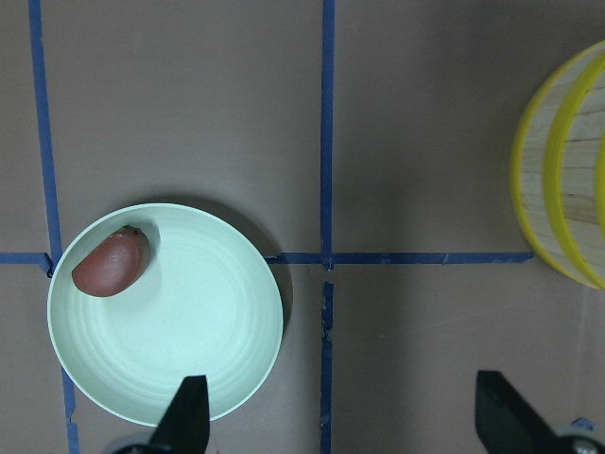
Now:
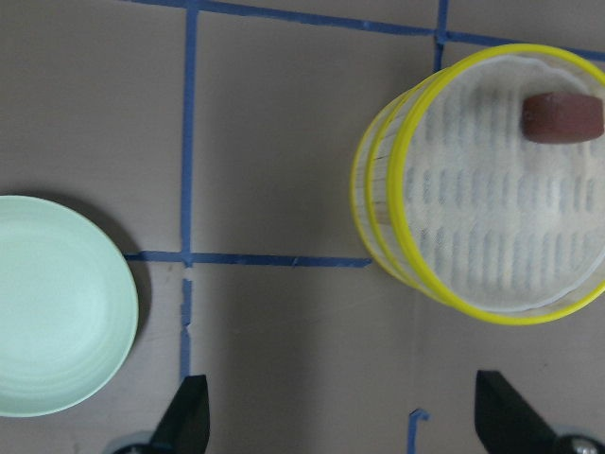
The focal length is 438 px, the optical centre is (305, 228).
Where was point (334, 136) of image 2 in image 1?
[490, 114]
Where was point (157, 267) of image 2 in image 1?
[297, 269]
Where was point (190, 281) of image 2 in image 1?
[331, 283]
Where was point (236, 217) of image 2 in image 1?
[380, 212]
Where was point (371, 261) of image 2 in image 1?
[533, 255]
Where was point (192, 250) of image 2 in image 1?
[333, 250]
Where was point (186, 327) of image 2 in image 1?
[328, 333]
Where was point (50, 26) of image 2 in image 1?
[175, 12]
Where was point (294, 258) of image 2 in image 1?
[444, 255]
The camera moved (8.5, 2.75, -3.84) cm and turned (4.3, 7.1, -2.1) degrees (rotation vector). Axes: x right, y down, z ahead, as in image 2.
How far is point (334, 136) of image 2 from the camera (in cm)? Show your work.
Same point in image 1: (490, 114)
Lens distortion: small
Corrected for the turn = (490, 114) rotated by (-4.3, -7.1, 2.1) degrees = (430, 158)
Shift in x = 430 - 334 = 96 px
Pixels from centre = 430 - 305 = 125 px
Depth = (focal length × move right - pixels from centre × move ahead) / shift = (438 × 8.5 - 125 × (-3.84)) / 96 = (3723 - (-480)) / 96 = 4203 / 96 = 43.8 cm
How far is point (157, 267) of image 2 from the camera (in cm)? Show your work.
Same point in image 1: (297, 269)
Lens distortion: small
Corrected for the turn = (297, 269) rotated by (-4.3, -7.1, 2.1) degrees = (240, 302)
Shift in x = 240 - 157 = 83 px
Pixels from centre = 240 - 305 = -65 px
Depth = (focal length × move right - pixels from centre × move ahead) / shift = (438 × 8.5 - (-65) × (-3.84)) / 83 = (3723 - 249.6) / 83 = 3473.4 / 83 = 41.8 cm
